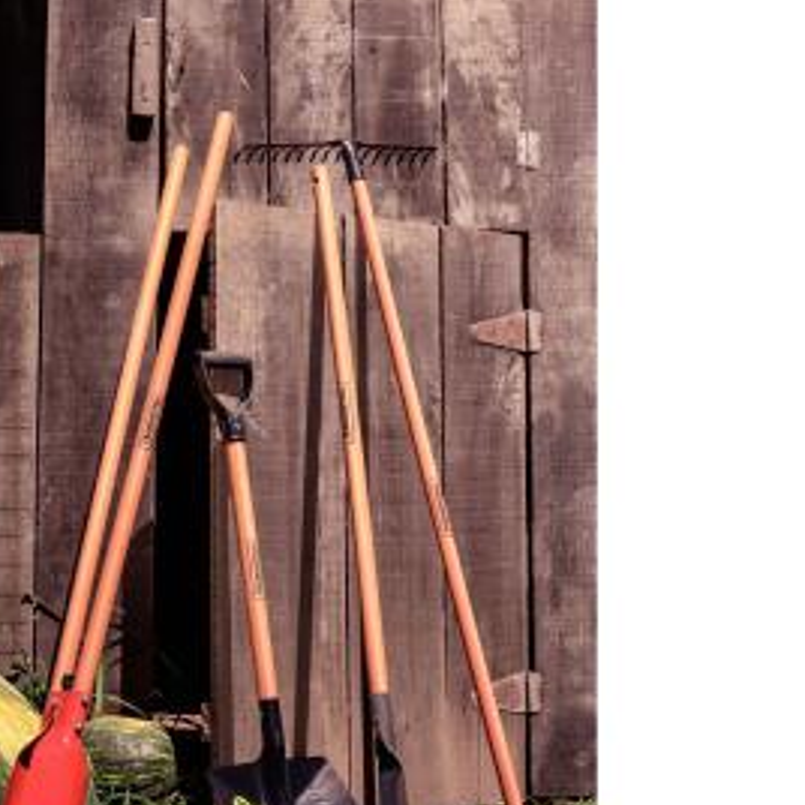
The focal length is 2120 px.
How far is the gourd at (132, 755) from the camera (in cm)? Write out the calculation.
Endpoints: (88, 753), (175, 753)
True span: about 17.9 cm
Span in the image = 175 - 88 = 87 px
Distance = focal length * true span / span in the image = 2120 * 17.9 / 87 = 436.2 cm
